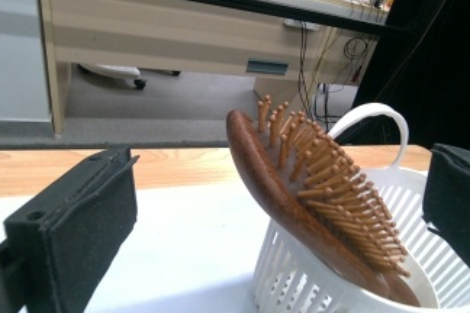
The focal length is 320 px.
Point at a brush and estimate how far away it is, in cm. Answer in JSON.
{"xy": [309, 186], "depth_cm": 12.9}
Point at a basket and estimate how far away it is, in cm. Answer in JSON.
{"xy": [296, 286], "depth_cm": 18.7}
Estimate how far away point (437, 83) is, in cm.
134.9
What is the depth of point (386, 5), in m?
1.531
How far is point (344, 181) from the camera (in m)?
0.136
